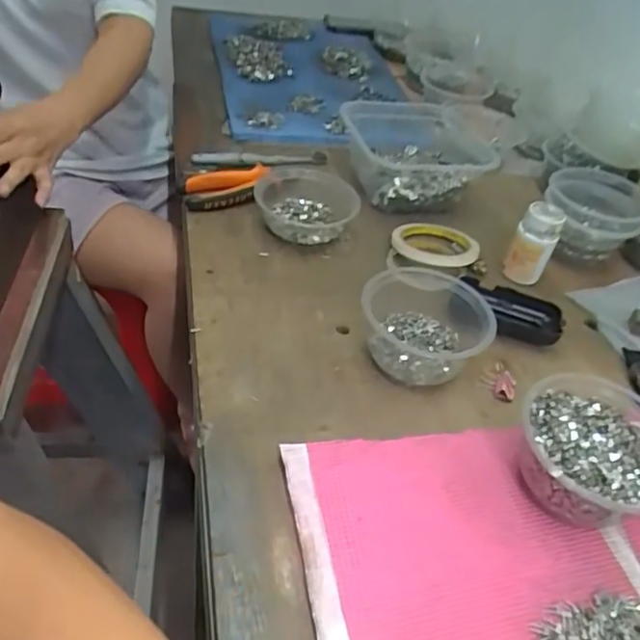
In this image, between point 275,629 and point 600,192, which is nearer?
point 275,629

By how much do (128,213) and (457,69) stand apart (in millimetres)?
621

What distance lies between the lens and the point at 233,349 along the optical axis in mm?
539

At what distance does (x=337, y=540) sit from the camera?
1.318 feet

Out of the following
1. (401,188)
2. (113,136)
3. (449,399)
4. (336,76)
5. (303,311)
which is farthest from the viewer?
(336,76)

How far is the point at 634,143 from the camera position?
0.763 m

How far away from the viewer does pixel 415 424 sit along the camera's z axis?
0.489 m

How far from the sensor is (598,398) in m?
0.460

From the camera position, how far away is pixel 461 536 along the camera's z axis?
41.7cm

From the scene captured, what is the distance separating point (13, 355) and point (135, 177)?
46.3 cm

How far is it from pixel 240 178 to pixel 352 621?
49.9cm

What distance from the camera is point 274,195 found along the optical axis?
68.0cm

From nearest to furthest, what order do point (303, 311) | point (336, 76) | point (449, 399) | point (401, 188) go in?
point (449, 399)
point (303, 311)
point (401, 188)
point (336, 76)

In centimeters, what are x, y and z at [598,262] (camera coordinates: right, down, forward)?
(33.0, -6.8, 70.9)

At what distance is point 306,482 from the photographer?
1.404 feet

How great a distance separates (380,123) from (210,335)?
43.5 cm

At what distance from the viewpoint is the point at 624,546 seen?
1.411ft

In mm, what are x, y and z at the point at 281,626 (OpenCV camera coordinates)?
(-23, 187, 365)

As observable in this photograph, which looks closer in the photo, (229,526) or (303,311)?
(229,526)

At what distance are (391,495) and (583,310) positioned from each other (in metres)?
0.345

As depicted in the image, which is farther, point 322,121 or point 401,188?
point 322,121

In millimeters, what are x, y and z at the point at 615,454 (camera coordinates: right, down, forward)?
(213, 97, 430)

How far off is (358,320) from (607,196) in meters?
0.418
